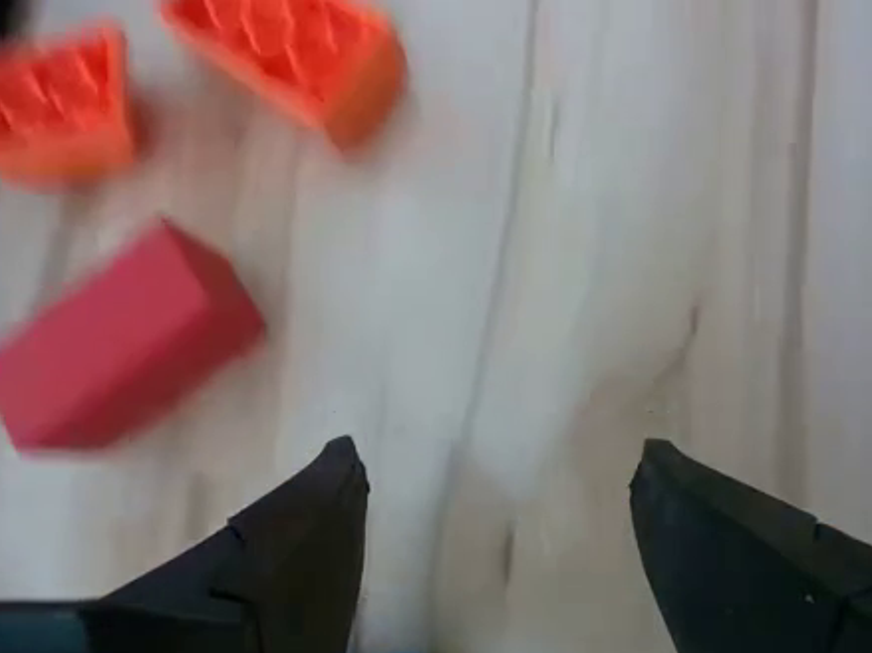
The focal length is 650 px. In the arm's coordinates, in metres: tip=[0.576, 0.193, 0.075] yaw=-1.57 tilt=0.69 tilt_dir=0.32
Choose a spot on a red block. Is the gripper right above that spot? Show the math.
Red block: at (124, 346)
Going straight down, the gripper lands at: (532, 500)
Offset right in the picture ≈ -0.089 m
Offset up in the picture ≈ 0.034 m
Picture right, in the arm's axes = (cos(yaw), sin(yaw)) = (cos(-1.57), sin(-1.57)) = (0.001, -1.000)
Picture up, in the arm's axes = (-sin(yaw), cos(yaw)) = (1.000, 0.001)
Move = offset right * picture right + offset up * picture up = -0.089 * (0.001, -1.000) + 0.034 * (1.000, 0.001) = (0.034, 0.089) m
Target = tip + move = (0.576, 0.193) + (0.034, 0.089) = (0.610, 0.282) m
Distance to move = sqrt(0.034^2 + 0.089^2) = 0.095 m
Lined up (within 0.02 m)? 0.095 >= 0.02, so no
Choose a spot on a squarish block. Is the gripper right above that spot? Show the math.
Squarish block: at (48, 135)
Going straight down, the gripper lands at: (532, 500)
Offset right in the picture ≈ -0.125 m
Offset up in the picture ≈ 0.098 m
Picture right, in the arm's axes = (cos(yaw), sin(yaw)) = (cos(-1.57), sin(-1.57)) = (0.001, -1.000)
Picture up, in the arm's axes = (-sin(yaw), cos(yaw)) = (1.000, 0.001)
Move = offset right * picture right + offset up * picture up = -0.125 * (0.001, -1.000) + 0.098 * (1.000, 0.001) = (0.098, 0.125) m
Target = tip + move = (0.576, 0.193) + (0.098, 0.125) = (0.674, 0.318) m
Distance to move = sqrt(0.098^2 + 0.125^2) = 0.159 m
Lined up (within 0.02 m)? 0.159 >= 0.02, so no
